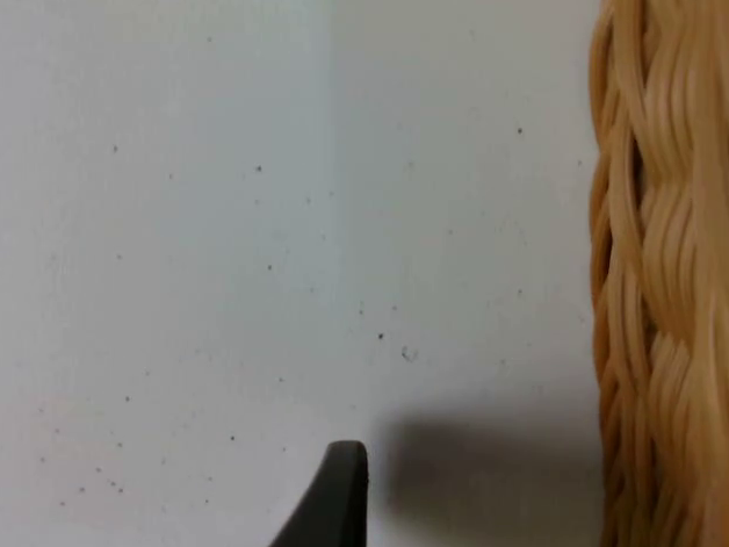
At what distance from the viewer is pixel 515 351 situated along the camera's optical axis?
0.419ft

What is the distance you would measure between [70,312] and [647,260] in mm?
94

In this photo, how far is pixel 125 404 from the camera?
0.120 meters

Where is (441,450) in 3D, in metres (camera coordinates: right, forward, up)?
(0.014, 0.129, -0.032)

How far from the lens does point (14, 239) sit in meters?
0.112

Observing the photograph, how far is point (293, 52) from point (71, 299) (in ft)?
0.176

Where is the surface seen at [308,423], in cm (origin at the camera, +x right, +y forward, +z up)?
(-1.0, 12.7, -2.7)

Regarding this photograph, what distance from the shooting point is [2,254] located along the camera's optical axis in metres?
0.112

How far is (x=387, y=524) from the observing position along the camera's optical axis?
0.424ft

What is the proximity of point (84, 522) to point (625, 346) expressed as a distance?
0.317ft

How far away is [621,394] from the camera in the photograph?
4.90 inches

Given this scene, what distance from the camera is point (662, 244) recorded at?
0.374 feet

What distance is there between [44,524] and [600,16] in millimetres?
125

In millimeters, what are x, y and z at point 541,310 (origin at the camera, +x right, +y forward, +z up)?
(32, 127, -7)

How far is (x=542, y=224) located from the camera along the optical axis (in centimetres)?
12.6

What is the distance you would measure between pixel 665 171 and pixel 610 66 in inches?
0.80

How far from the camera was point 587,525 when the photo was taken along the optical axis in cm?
13.6

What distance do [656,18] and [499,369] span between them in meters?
0.063
